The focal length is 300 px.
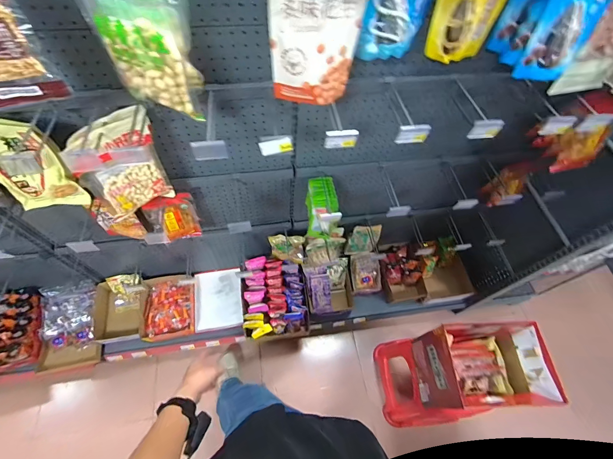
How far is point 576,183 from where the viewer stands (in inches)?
39.99

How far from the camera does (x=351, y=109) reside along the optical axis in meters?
0.81

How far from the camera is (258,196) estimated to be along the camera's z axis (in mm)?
1074

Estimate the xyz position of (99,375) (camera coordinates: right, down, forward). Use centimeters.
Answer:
(-97.4, 68.9, 142.6)

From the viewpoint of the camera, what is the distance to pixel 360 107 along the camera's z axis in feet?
2.64

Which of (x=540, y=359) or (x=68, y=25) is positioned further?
(x=540, y=359)

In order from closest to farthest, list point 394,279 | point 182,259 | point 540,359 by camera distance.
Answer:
point 540,359, point 182,259, point 394,279

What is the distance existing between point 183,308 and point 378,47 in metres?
1.29

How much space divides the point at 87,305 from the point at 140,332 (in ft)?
0.94

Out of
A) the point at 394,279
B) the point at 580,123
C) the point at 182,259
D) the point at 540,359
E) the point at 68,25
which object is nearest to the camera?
the point at 68,25

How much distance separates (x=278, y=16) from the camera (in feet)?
1.58

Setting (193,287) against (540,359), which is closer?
(540,359)

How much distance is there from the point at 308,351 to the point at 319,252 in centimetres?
58.5

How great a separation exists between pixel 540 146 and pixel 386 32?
2.240ft

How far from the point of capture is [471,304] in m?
1.62

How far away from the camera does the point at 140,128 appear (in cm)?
64.4

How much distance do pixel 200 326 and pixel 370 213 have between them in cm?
93.2

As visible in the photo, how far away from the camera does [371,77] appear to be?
2.437 ft

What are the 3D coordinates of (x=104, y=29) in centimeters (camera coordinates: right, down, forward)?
(-32.6, -32.3, 48.9)

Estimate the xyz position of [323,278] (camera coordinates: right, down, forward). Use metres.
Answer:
(0.084, 0.244, 1.512)

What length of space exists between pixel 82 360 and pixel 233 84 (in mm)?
1394

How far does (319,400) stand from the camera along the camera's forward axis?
1.51 m

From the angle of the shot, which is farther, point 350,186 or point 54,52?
point 350,186
